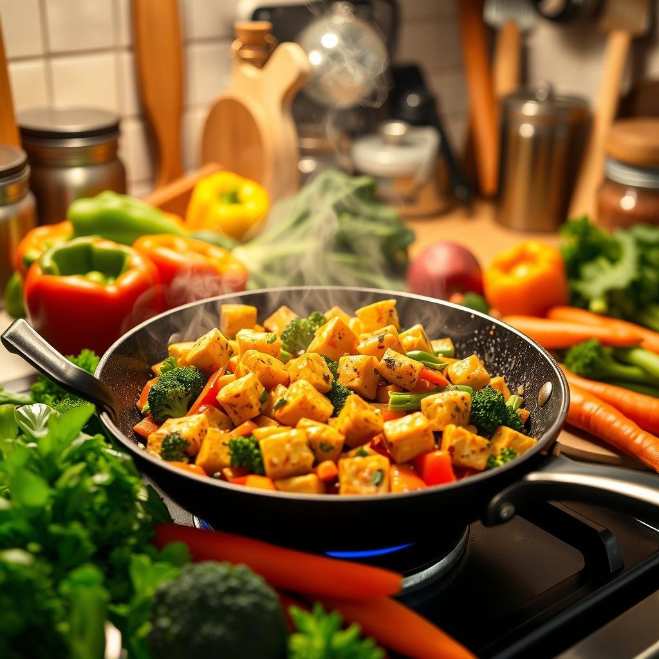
Input: How wide is the sliced carrot at <284, 564> from the gripper's point of view?
Options: 0.05 m | 0.03 m
Output: 0.03 m
Input: I need the length of the stainless steel container at <538, 157>.
Options: 0.63 m | 0.34 m | 0.18 m
Output: 0.18 m
Input: For a two-finger grasp, how wide is the yellow bell pepper at <526, 279>?
Options: 0.08 m | 0.05 m | 0.21 m | 0.13 m
Output: 0.08 m
Input: How long would a straight line from the broccoli floret at <600, 363> to the sliced carrot at <284, 564> be?
Options: 0.21 m | 0.10 m | 0.05 m | 0.43 m
Output: 0.43 m
